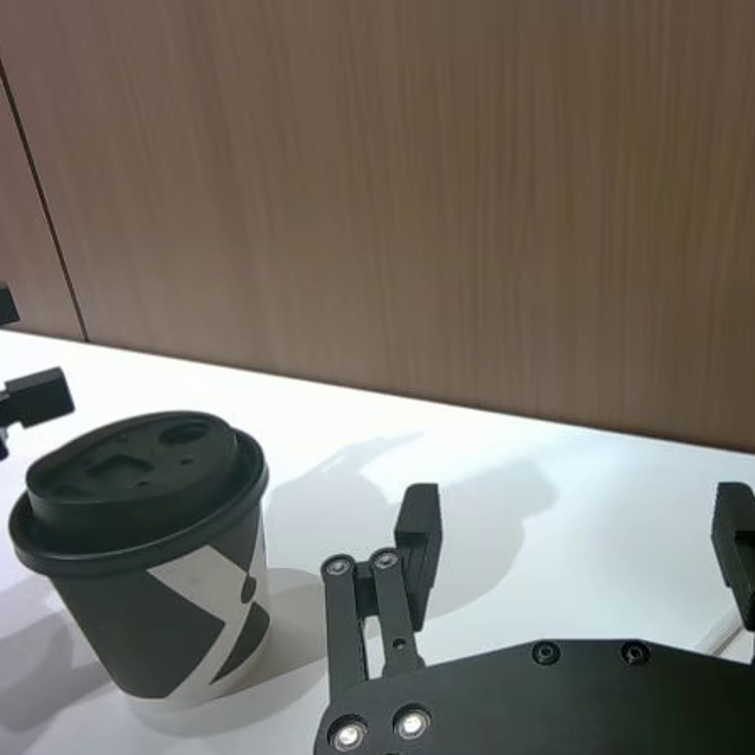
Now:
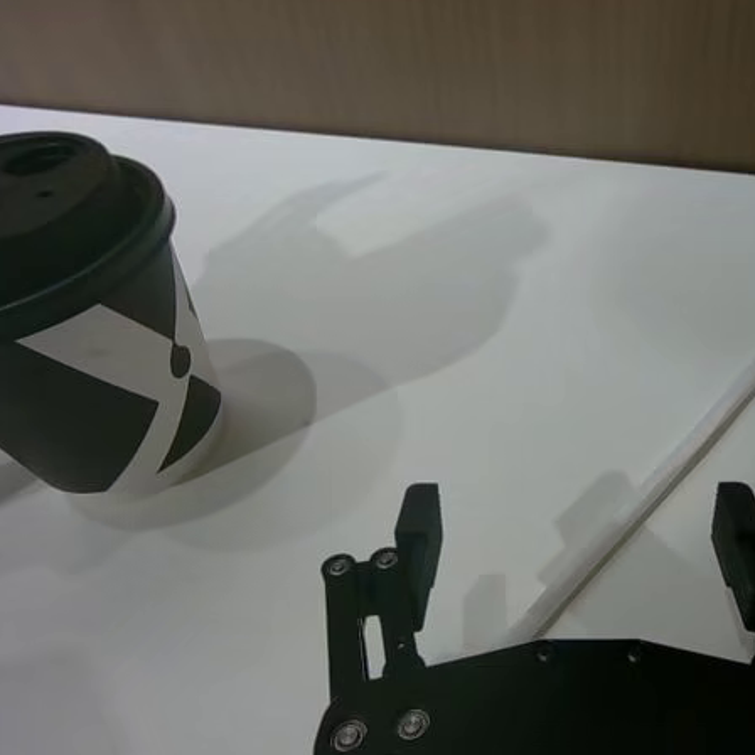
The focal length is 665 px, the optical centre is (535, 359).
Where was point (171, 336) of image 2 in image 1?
[246, 569]
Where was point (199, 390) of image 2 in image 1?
[256, 613]
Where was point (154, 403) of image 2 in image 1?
[222, 623]
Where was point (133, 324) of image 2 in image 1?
[225, 560]
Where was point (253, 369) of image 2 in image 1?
[297, 598]
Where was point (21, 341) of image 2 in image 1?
[149, 570]
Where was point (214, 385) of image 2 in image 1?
[267, 609]
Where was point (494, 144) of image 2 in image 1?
[519, 411]
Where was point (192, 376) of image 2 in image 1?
[254, 602]
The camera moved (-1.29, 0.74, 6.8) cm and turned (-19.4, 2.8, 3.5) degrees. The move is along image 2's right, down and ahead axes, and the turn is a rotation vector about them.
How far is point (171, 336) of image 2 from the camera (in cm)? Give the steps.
Match in image 1: (246, 569)
Lens distortion: small
Without the rotation = (246, 569) rotated by (19.4, -2.8, -3.5) degrees = (229, 357)
Disparity in x = 229 − 171 = 58 px
Pixels from centre = 229 − 535 = -306 px
Depth = (focal length × move right − pixels from centre × move ahead) / disparity = (665 × (-1.29) − (-306) × 6.8) / 58 = (-857.85 − (-2080.8)) / 58 = 1222.95 / 58 = 21.1 cm
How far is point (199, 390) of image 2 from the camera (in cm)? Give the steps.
Match in image 1: (256, 613)
Lens distortion: small
Without the rotation = (256, 613) rotated by (19.4, -2.8, -3.5) degrees = (247, 395)
Disparity in x = 247 − 199 = 48 px
Pixels from centre = 247 − 535 = -288 px
Depth = (focal length × move right − pixels from centre × move ahead) / disparity = (665 × (-1.29) − (-288) × 6.8) / 48 = (-857.85 − (-1958.4)) / 48 = 1100.55 / 48 = 22.9 cm
